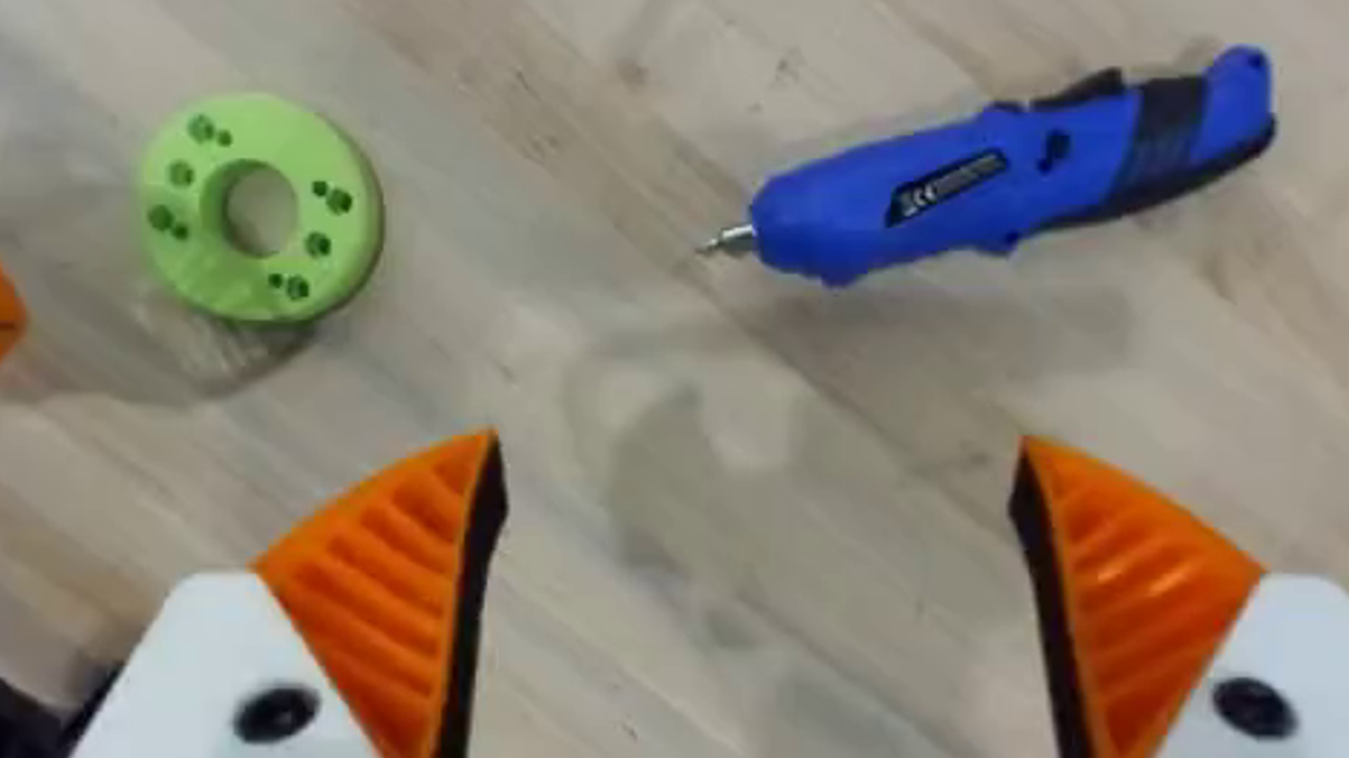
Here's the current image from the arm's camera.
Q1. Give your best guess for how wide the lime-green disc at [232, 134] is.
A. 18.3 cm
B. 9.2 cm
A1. B. 9.2 cm

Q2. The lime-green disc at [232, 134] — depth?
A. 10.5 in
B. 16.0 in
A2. B. 16.0 in

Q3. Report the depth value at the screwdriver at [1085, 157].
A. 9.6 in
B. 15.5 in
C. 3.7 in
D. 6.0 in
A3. B. 15.5 in

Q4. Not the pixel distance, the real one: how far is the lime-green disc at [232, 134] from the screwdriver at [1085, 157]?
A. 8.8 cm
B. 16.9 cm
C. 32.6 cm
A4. C. 32.6 cm

